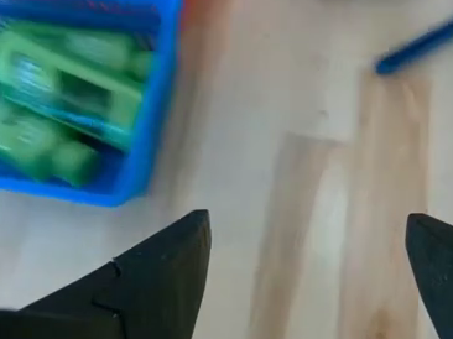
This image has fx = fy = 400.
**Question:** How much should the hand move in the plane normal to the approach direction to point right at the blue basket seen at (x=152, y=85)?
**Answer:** It's 2.7 in left and 0.9 in up in the gripper's frame.

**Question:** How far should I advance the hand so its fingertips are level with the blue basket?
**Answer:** Approx. 3.9 in.

